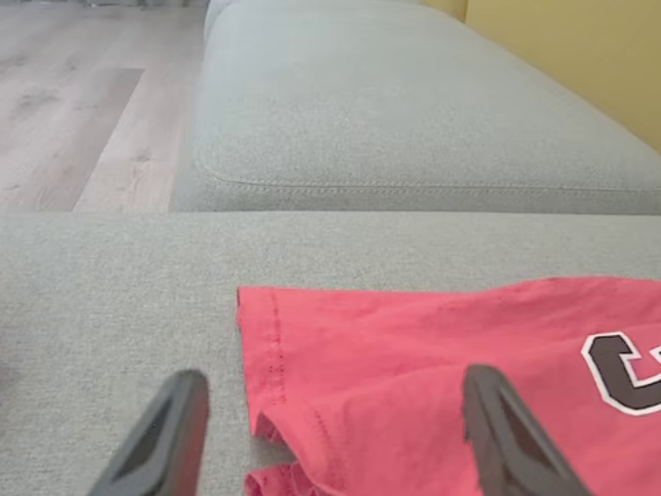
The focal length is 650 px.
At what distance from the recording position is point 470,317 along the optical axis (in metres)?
0.318

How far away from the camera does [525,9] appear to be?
1.296 metres

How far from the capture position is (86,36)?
2895 millimetres

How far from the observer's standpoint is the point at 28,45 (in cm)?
268.5

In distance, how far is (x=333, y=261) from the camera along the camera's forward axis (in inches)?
15.82

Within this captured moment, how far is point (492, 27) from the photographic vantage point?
4.780ft

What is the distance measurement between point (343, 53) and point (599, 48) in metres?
0.391

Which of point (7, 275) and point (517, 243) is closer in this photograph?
point (7, 275)

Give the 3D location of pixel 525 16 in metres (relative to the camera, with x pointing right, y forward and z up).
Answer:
(0.374, 1.293, 0.440)

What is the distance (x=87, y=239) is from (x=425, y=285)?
22.7 centimetres

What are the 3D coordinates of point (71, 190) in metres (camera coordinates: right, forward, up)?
(-0.560, 1.422, 0.122)

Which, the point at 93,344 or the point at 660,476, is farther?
the point at 93,344

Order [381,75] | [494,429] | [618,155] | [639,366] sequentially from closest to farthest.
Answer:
[494,429]
[639,366]
[618,155]
[381,75]

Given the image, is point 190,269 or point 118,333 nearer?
point 118,333

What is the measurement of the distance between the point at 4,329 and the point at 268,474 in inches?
7.17

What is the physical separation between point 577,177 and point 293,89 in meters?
0.349

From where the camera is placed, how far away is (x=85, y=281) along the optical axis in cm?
37.2

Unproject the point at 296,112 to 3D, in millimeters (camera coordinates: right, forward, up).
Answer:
(-38, 746, 149)

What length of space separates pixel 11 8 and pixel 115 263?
3.575m

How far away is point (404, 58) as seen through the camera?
3.183ft

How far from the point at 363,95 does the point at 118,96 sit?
150.6cm

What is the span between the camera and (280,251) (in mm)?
416

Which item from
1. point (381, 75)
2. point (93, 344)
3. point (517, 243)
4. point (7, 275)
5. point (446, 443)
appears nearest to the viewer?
point (446, 443)
